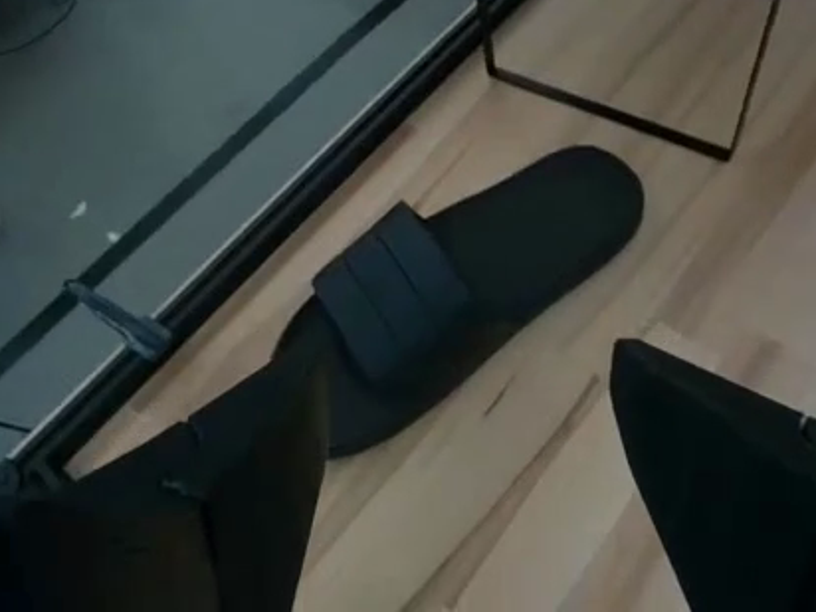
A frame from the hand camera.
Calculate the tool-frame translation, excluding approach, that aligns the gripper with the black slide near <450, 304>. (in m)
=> right 0.009 metres; down 0.088 metres
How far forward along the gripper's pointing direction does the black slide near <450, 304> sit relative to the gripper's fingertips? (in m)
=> 0.230 metres
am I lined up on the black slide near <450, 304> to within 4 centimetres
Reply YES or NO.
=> NO
